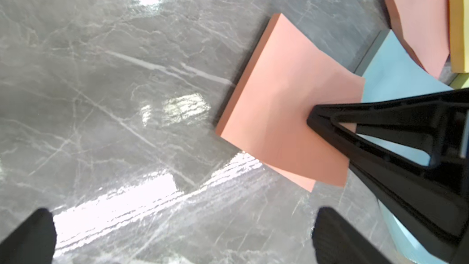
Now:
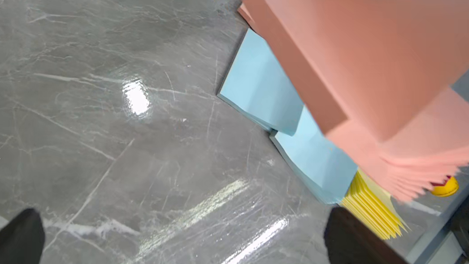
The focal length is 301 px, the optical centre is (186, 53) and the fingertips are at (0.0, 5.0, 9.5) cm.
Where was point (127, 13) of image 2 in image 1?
out of view
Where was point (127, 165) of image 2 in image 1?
[209, 193]
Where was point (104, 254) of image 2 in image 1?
out of view
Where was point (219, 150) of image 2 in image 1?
[314, 185]
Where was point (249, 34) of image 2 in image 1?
[389, 39]
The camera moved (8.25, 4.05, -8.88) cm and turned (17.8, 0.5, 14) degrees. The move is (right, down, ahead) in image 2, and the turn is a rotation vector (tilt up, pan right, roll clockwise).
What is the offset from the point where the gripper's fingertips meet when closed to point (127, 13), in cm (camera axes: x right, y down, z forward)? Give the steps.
Match in image 1: out of view, so can't triangulate
Depth by eye ≈ 27.6 cm
Right of the camera ≈ -5.4 cm
Down from the camera ≈ -3.4 cm
Offset = (right, down, depth) - fingertips = (-5.4, -3.4, 27.6) - (0.0, 5.0, 9.5) = (-5.4, -8.4, 18.1) cm
Between the fingers? no
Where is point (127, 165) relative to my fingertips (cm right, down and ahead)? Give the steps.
Match in image 1: (209, 193)
Lens distortion: small
With the camera's turn undone = (209, 193) rotated by (-17.8, -0.5, -14) degrees = (265, 317)
Parallax in y = 317 - 165 = 152 px
Pixels from centre = 317 - 53 = 264 px
Depth = (focal length · move down - pixels from centre · move ahead) / parallax = (301 · 4.05 - 264 · (-8.88)) / 152 = (1219.05 - (-2344.32)) / 152 = 3563.37 / 152 = 23.4 cm
Right of the camera ≈ -4.6 cm
Down from the camera ≈ 8.1 cm
Offset = (right, down, depth) - fingertips = (-4.6, 8.1, 23.4) - (0.0, 5.0, 9.5) = (-4.6, 3.1, 13.9) cm
Between the fingers? no
